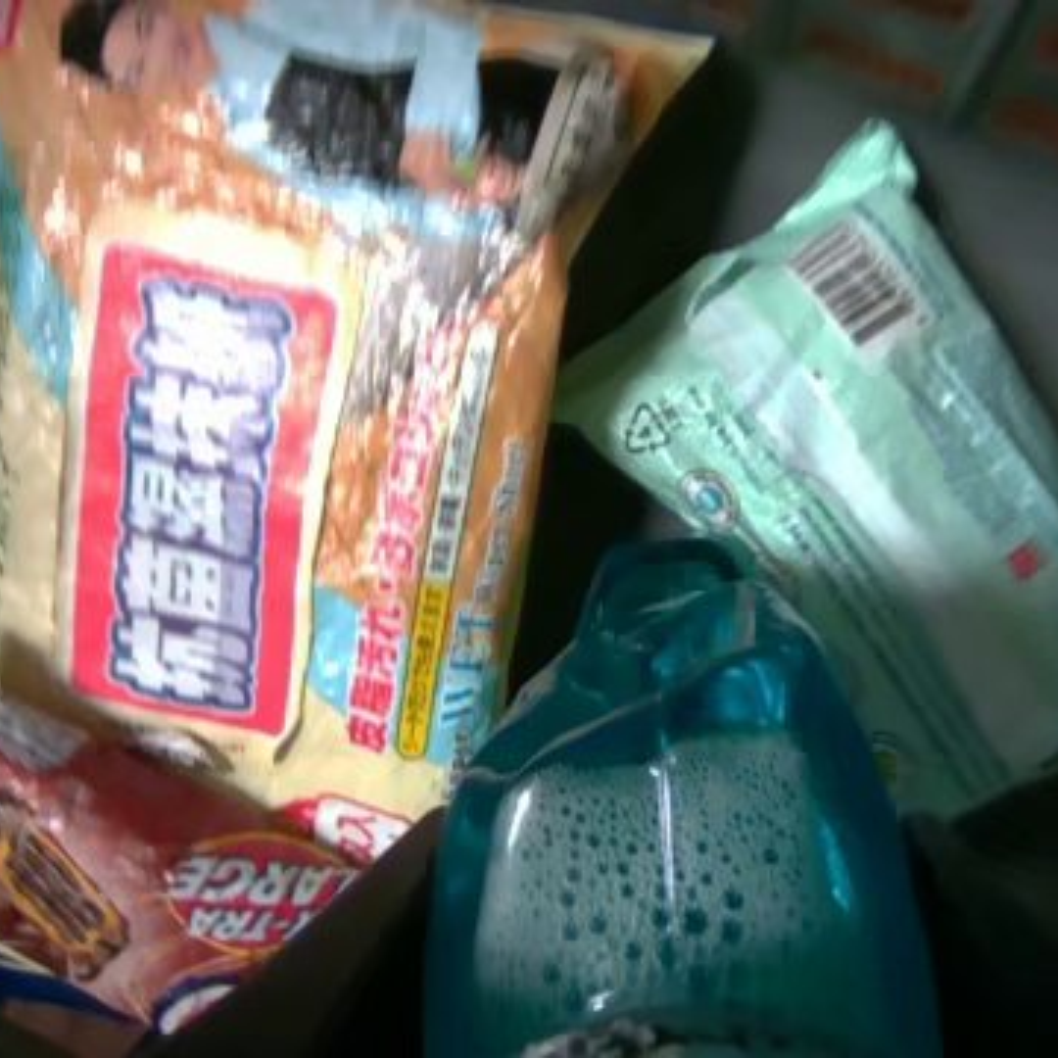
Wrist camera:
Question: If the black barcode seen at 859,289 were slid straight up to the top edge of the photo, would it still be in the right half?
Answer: Yes.

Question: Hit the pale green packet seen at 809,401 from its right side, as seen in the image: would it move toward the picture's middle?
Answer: Yes.

